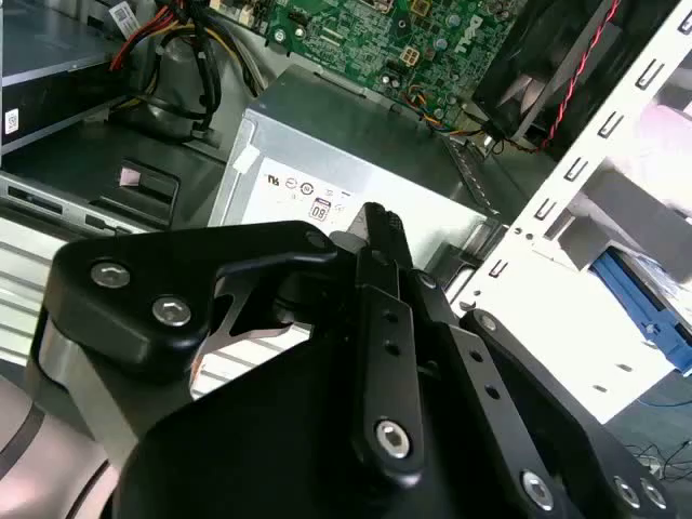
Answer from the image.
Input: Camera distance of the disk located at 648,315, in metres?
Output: ~0.301 m
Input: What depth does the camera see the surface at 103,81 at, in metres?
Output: ~0.286 m
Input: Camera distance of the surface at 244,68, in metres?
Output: ~0.303 m
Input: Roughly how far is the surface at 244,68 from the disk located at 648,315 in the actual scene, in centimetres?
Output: ~33.7 cm
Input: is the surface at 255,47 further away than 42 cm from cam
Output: No
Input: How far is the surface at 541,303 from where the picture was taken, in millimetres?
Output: ~446 mm
